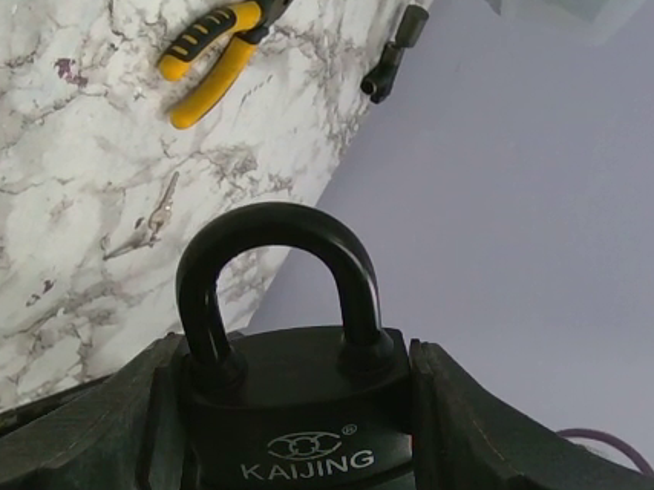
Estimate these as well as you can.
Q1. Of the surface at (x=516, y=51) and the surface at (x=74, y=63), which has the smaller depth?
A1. surface at (x=74, y=63)

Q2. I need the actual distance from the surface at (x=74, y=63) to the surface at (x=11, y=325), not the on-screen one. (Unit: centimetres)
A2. 15.3

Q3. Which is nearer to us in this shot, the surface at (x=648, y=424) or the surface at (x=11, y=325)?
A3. surface at (x=11, y=325)

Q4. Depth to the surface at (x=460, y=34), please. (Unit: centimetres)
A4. 83.9

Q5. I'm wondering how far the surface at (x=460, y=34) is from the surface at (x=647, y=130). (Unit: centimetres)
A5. 28.0

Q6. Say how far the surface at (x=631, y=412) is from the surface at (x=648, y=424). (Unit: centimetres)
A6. 2.6

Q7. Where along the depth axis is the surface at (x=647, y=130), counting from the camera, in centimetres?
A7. 79.1

